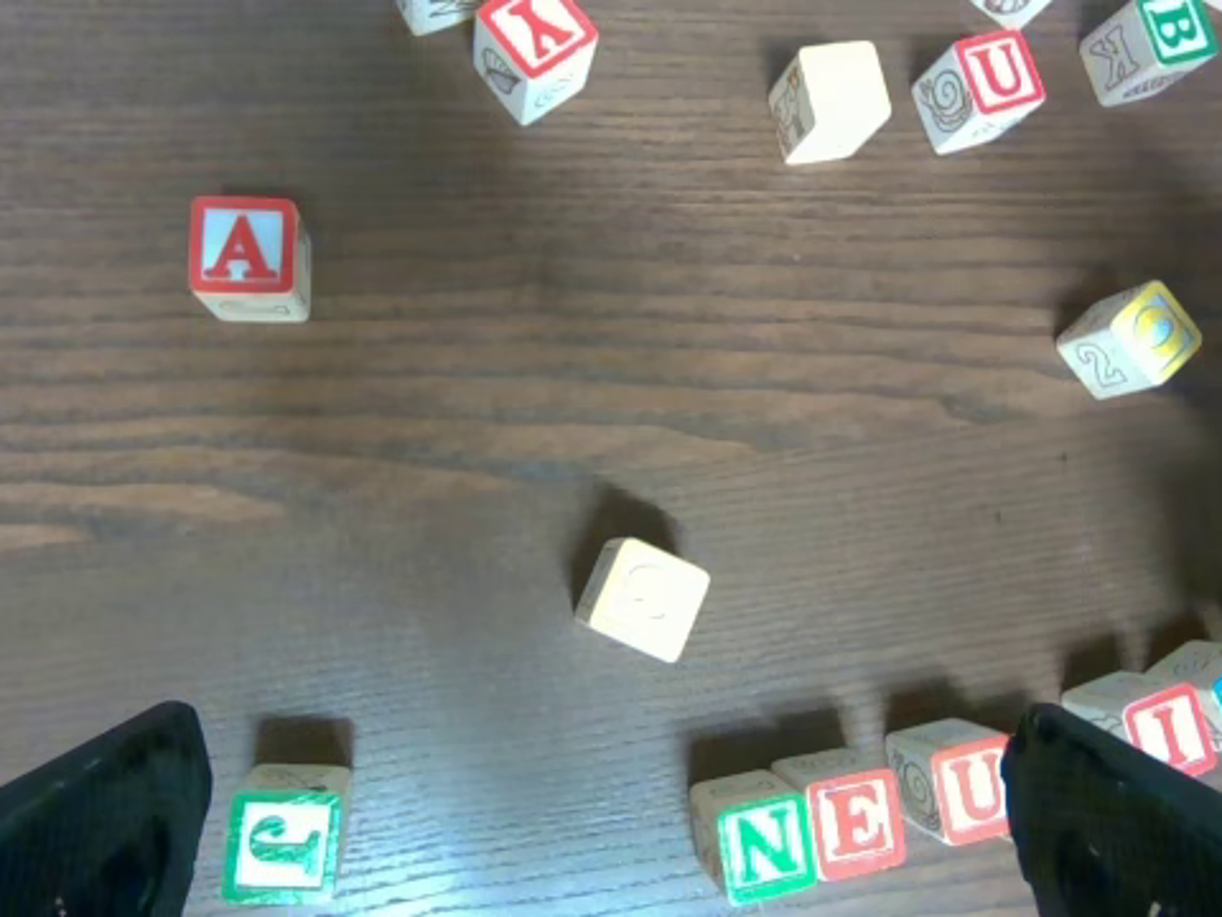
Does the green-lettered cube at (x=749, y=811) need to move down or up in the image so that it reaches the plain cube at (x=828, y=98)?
Up.
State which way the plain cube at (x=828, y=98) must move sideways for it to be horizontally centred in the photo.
Left.
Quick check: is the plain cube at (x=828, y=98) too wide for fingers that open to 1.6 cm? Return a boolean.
True
